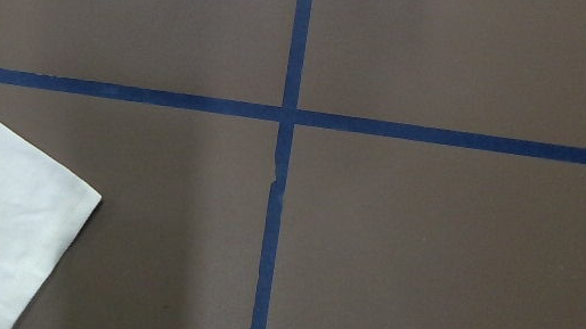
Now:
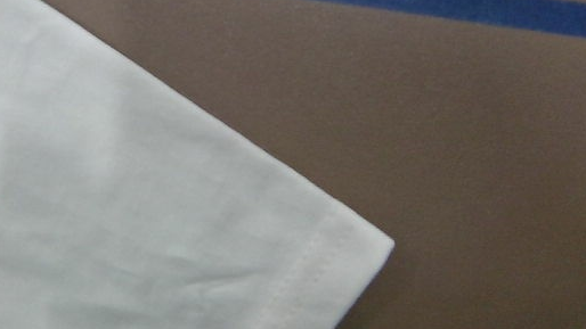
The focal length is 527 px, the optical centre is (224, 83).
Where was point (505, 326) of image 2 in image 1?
[155, 234]
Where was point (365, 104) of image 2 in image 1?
[95, 138]
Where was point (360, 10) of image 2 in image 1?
[93, 98]
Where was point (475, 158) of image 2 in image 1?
[142, 161]
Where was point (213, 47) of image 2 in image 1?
[31, 114]
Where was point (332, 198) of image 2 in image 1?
[79, 178]
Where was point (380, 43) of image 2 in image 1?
[101, 112]
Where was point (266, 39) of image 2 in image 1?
[53, 110]
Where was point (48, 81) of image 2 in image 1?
out of view
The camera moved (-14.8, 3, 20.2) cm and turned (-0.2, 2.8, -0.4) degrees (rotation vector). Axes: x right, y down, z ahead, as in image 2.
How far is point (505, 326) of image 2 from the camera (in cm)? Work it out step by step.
Match in image 1: (155, 234)
Lens distortion: small
Corrected for the turn = (155, 234) rotated by (0.2, -2.8, 0.4) degrees = (128, 233)
Shift in x = 128 − 505 = -377 px
Pixels from centre = 128 − 224 = -96 px
Depth = (focal length × move right − pixels from centre × move ahead) / shift = (527 × (-14.8) − (-96) × 20.2) / (-377) = (-7799.6 − (-1939.2)) / (-377) = -5860.4 / (-377) = 15.5 cm
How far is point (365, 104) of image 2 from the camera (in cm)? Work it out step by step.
Match in image 1: (95, 138)
Lens distortion: small
Corrected for the turn = (95, 138) rotated by (0.2, -2.8, 0.4) degrees = (67, 136)
Shift in x = 67 − 365 = -298 px
Pixels from centre = 67 − 224 = -157 px
Depth = (focal length × move right − pixels from centre × move ahead) / shift = (527 × (-14.8) − (-157) × 20.2) / (-298) = (-7799.6 − (-3171.4)) / (-298) = -4628.2 / (-298) = 15.5 cm
